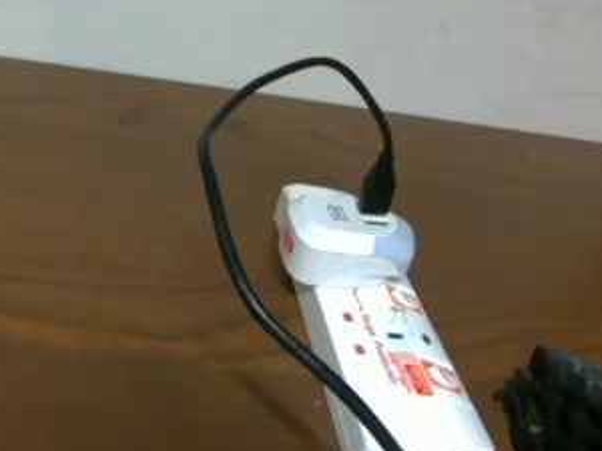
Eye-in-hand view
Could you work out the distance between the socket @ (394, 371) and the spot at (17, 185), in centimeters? About 25.7 centimeters
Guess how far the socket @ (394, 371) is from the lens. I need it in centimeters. About 32.5 centimeters
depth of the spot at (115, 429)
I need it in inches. About 10.9 inches
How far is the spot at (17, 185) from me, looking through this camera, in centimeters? About 40.1 centimeters
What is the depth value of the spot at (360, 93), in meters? About 0.645 meters
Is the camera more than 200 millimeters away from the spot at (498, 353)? Yes
